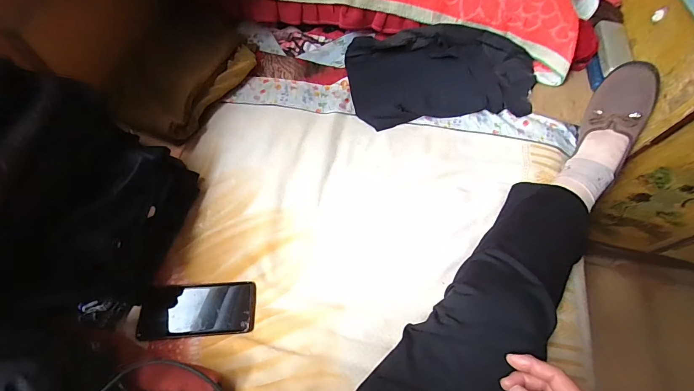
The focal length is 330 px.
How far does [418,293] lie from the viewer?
516mm

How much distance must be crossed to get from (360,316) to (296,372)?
11.7 cm

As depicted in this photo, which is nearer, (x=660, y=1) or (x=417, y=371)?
(x=417, y=371)

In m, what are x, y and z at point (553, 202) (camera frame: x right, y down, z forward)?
(0.349, 0.012, 0.561)

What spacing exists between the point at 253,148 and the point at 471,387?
0.511 metres

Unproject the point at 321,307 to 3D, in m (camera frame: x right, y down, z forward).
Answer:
(-0.039, 0.170, 0.508)

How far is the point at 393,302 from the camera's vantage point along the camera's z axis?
509 mm

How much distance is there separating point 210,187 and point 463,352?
0.475 meters

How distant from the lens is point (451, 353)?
38.4cm

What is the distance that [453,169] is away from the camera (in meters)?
0.619

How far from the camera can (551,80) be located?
2.265 feet

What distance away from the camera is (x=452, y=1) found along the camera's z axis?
26.89 inches

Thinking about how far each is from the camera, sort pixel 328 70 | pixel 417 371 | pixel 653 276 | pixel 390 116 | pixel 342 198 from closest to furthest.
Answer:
pixel 417 371 → pixel 342 198 → pixel 390 116 → pixel 328 70 → pixel 653 276

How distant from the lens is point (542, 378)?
35.0 cm

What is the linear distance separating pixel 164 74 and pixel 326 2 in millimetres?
363

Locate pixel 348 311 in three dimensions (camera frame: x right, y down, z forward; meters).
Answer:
(0.003, 0.176, 0.506)

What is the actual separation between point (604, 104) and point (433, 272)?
43.5cm

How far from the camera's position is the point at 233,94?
27.72 inches

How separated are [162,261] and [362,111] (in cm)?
44.7

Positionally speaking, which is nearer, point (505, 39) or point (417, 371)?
point (417, 371)

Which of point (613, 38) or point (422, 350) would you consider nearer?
point (422, 350)

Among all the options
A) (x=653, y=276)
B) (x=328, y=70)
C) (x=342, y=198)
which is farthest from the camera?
(x=653, y=276)

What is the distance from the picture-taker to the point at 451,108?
27.03 inches
